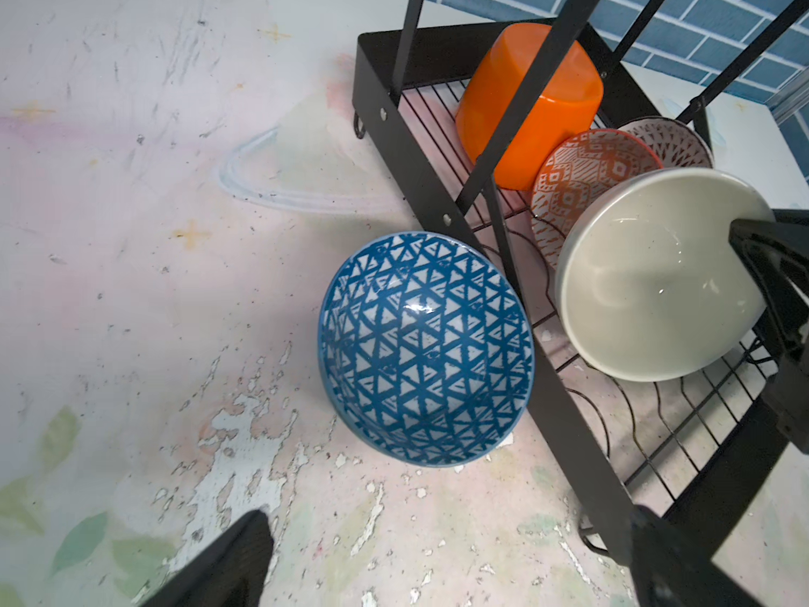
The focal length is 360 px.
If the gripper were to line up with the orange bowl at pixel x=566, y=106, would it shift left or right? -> Right.
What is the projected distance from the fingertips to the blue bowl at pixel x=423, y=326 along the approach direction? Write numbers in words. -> Fifteen centimetres.
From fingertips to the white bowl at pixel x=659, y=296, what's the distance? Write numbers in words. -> Nineteen centimetres.
